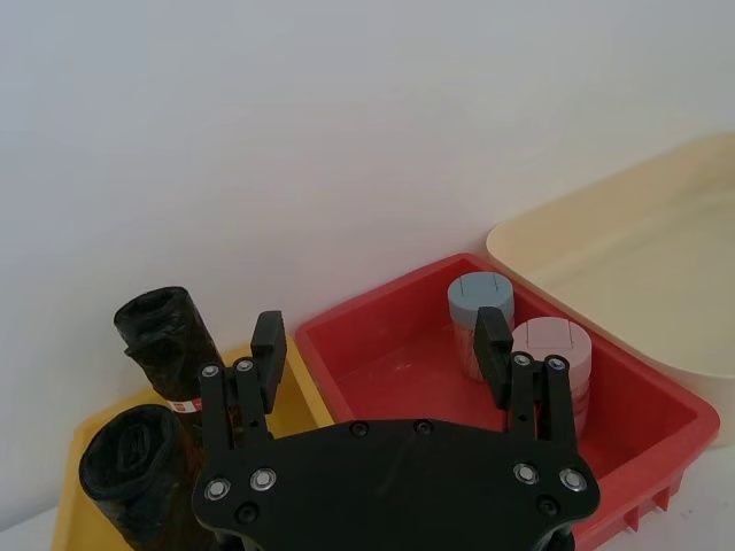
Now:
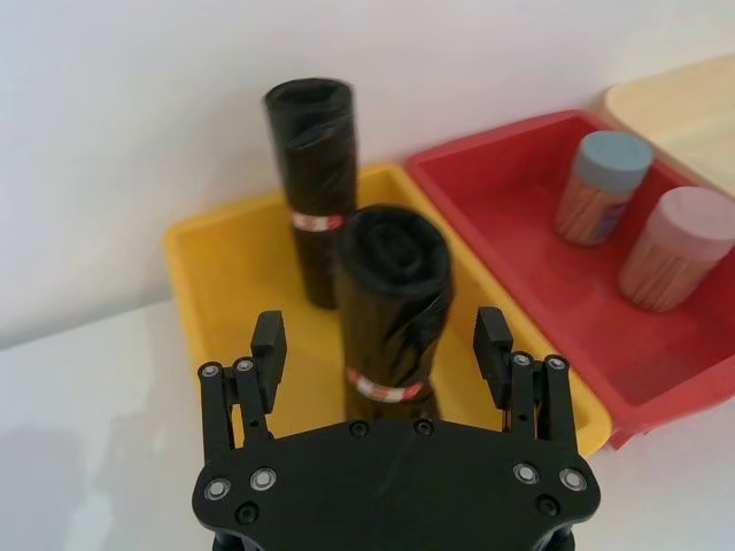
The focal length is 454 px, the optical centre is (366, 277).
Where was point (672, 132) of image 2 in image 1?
[589, 250]
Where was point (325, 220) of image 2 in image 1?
[190, 404]
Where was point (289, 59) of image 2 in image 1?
[158, 272]
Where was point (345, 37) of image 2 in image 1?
[201, 247]
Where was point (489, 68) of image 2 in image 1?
[355, 239]
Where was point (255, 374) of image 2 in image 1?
on the gripper
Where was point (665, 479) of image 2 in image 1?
out of view
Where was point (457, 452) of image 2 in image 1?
on the gripper
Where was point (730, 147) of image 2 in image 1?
[657, 252]
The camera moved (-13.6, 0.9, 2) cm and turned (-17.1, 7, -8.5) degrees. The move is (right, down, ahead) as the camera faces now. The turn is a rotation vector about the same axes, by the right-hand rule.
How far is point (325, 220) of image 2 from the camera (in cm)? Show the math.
Same point in image 1: (190, 404)
Lens distortion: small
With the camera's turn undone = (190, 404) rotated by (17.1, -7, 8.5) degrees = (121, 237)
Parallax in x = 121 - 325 = -204 px
Pixels from centre = 121 - 366 = -245 px
Depth = (focal length × move right - pixels from centre × move ahead) / parallax = (454 × (-13.6) - (-245) × 2) / (-204) = (-6174.4 - (-490)) / (-204) = -5684.4 / (-204) = 27.9 cm
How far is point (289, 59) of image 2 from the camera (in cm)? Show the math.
Same point in image 1: (158, 272)
Lens distortion: small
With the camera's turn undone = (158, 272) rotated by (17.1, -7, 8.5) degrees = (85, 86)
Parallax in x = 85 - 289 = -204 px
Pixels from centre = 85 - 366 = -281 px
Depth = (focal length × move right - pixels from centre × move ahead) / parallax = (454 × (-13.6) - (-281) × 2) / (-204) = (-6174.4 - (-562)) / (-204) = -5612.4 / (-204) = 27.5 cm
